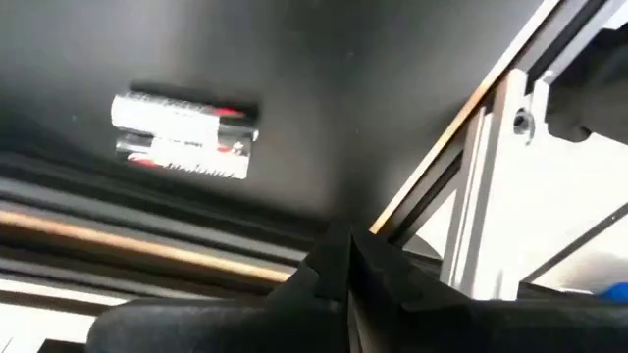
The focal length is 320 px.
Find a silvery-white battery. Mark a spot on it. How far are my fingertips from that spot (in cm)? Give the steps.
Where the fingertips would meet: at (346, 235), depth ≈ 11.0 cm
Silvery-white battery: at (186, 136), depth ≈ 12.6 cm
Ahead = object depth - fingertip depth = 12.6 - 11.0 = 1.6 cm
Right of the fingertips ≈ -6.2 cm
Down from the fingertips ≈ -3.6 cm
Straight-line distance = sqrt(ahead^2 + right^2 + down^2) = sqrt(1.6^2 + (-6.2)^2 + (-3.6)^2) = 7.3 cm
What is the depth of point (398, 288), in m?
0.06
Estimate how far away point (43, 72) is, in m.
0.12
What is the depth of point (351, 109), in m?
0.14
